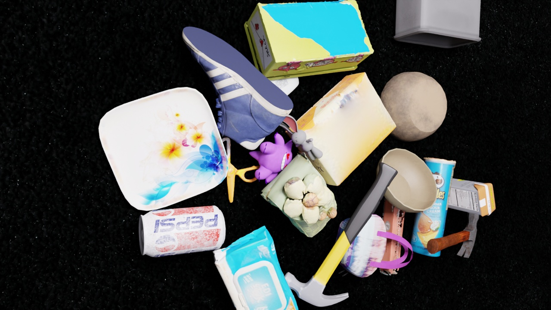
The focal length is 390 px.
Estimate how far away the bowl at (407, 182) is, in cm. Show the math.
Opposite edges: (406, 149), (406, 212)
Real size ≈ 14.1 cm
Size in the image = 212 − 149 = 63 px
Depth = focal length × real size / size in the image = 390 × 14.1 / 63 = 87.3 cm
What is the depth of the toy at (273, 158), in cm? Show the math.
Opposite edges: (254, 176), (291, 140)
Real size ≈ 9.9 cm
Size in the image = √((291 − 254)² + (176 − 140)²) = 52 px
Depth = focal length × real size / size in the image = 390 × 9.9 / 52 = 74.2 cm
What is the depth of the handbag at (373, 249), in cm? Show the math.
Opposite edges: (342, 258), (412, 257)
Real size ≈ 15.3 cm
Size in the image = √((412 − 342)² + (258 − 257)²) = 70 px
Depth = focal length × real size / size in the image = 390 × 15.3 / 70 = 85.2 cm
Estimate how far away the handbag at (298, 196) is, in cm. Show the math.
Opposite edges: (280, 172), (328, 221)
Real size ≈ 13.2 cm
Size in the image = √((328 − 280)² + (221 − 172)²) = 69 px
Depth = focal length × real size / size in the image = 390 × 13.2 / 69 = 74.6 cm
